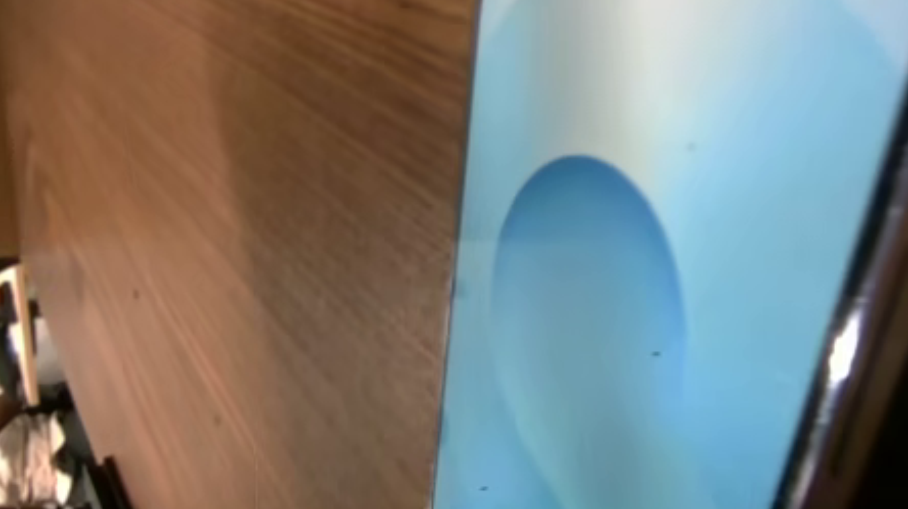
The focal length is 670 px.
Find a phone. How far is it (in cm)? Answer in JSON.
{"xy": [714, 76], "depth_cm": 6.9}
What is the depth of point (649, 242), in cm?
7.8
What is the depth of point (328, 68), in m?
0.151
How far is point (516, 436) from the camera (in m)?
0.103
